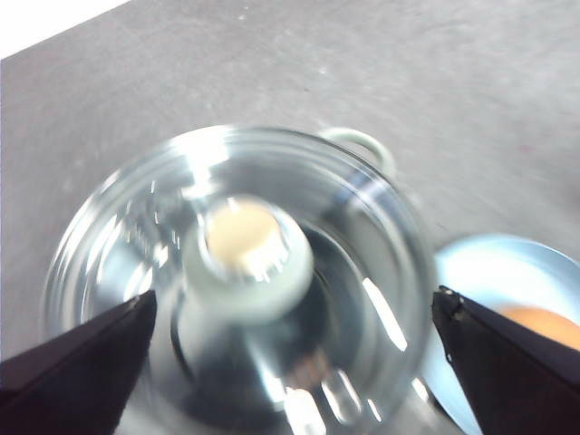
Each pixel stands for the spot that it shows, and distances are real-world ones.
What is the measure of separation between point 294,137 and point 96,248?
160mm

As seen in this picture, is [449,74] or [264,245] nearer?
[264,245]

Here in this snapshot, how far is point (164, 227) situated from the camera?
307 millimetres

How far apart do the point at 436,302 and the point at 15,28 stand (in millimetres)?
620

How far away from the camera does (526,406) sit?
0.090 metres

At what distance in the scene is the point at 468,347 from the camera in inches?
4.42

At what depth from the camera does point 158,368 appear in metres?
0.319

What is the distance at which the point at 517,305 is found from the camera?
394mm

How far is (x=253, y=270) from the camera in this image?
0.683 ft

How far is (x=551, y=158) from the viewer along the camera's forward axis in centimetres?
48.5

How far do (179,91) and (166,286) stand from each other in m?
0.279

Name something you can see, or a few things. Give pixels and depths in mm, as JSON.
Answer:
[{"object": "lid", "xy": [119, 236], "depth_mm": 281}]

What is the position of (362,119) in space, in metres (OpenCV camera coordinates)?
(0.081, -0.121, 0.504)

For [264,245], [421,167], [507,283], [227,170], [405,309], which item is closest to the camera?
[264,245]

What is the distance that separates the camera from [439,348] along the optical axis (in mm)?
370

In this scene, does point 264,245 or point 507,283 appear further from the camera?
point 507,283

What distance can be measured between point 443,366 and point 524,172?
25.1cm

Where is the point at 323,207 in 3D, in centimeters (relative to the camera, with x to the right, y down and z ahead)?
(2.2, -0.9, 33.6)
